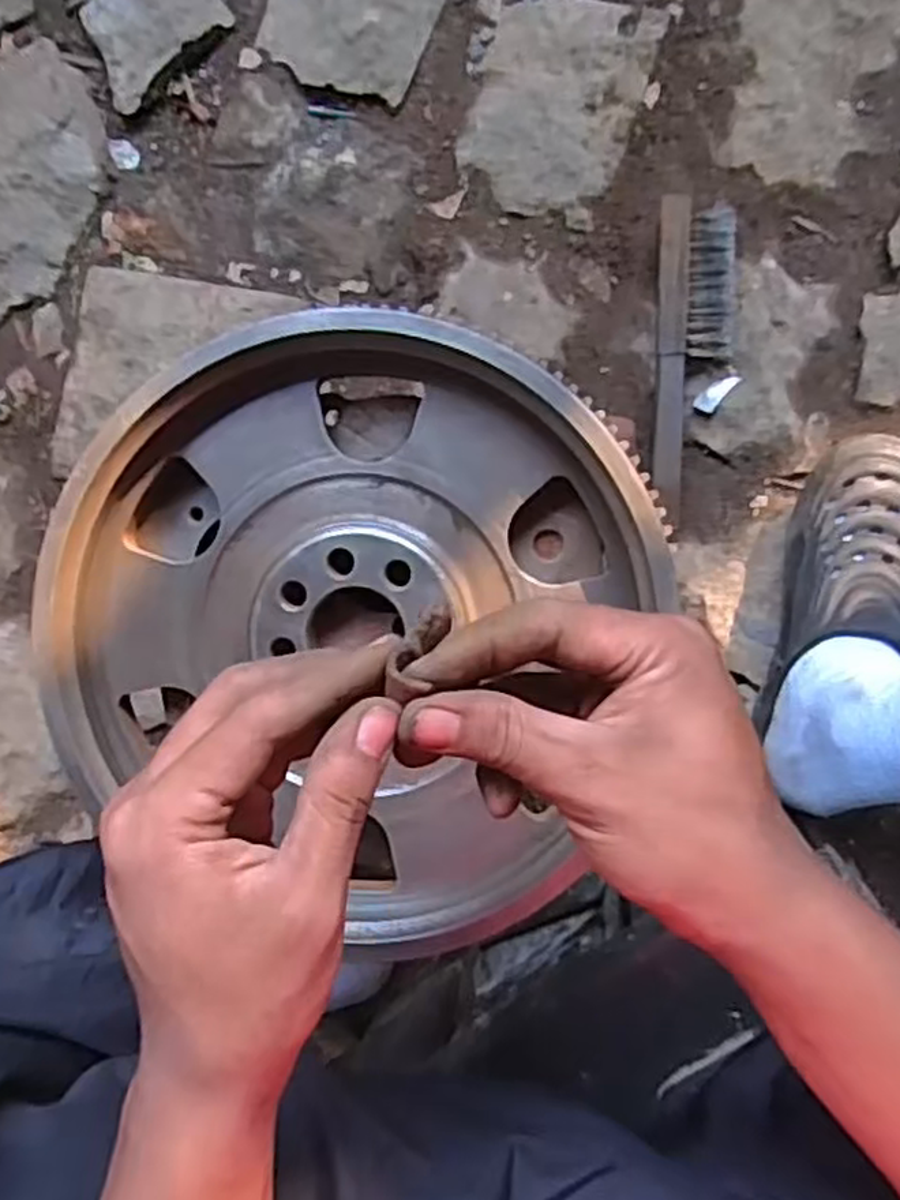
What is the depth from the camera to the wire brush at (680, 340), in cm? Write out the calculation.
Edge pixels: (686, 196), (676, 525)
True span across the line of sight ≈ 24.7 cm
Span in the image = √((686 - 676)² + (525 - 196)²) = 329 px
Focal length ≈ 940 px
Depth = focal length × true span / span in the image = 940 × 24.7 / 329 = 70.6 cm
